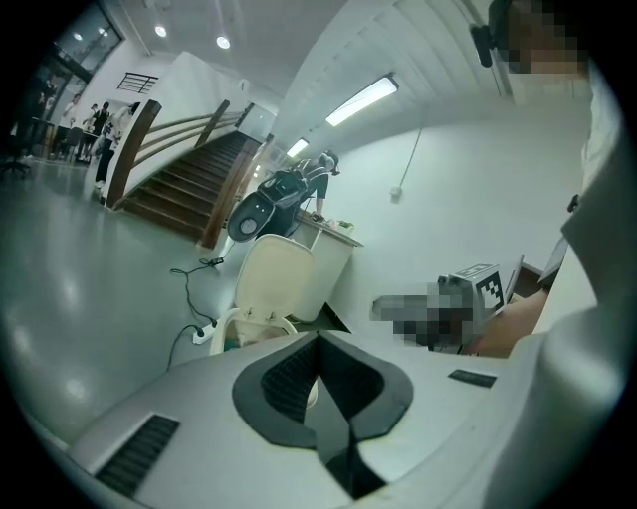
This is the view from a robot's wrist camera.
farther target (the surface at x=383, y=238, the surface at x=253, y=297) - The surface at x=383, y=238.
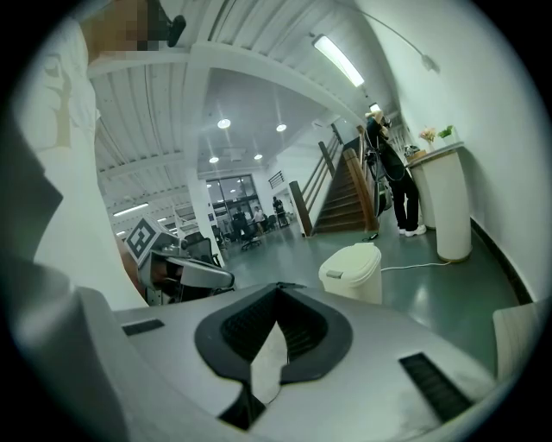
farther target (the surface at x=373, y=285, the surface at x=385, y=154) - The surface at x=385, y=154.
